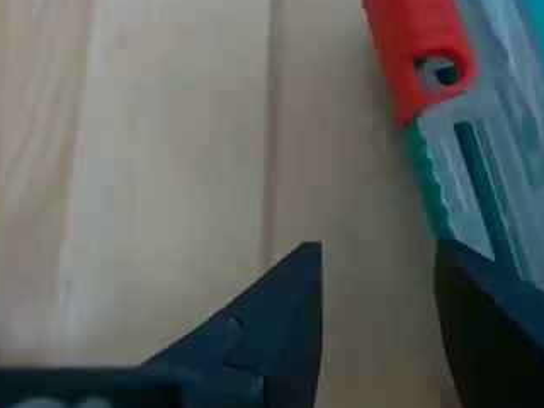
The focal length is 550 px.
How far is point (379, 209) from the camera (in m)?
0.147
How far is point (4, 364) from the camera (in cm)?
11.5
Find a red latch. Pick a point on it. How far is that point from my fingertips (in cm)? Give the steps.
Where the fingertips would meet: at (386, 266), depth ≈ 11.0 cm
Red latch: at (415, 12), depth ≈ 11.6 cm
Ahead = object depth - fingertip depth = 11.6 - 11.0 = 0.6 cm
Right of the fingertips ≈ 0.7 cm
Down from the fingertips ≈ -5.2 cm
Total distance = √(ahead² + right² + down²) = √(0.6² + 0.7² + (-5.2)²) = 5.3 cm
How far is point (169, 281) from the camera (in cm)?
12.8
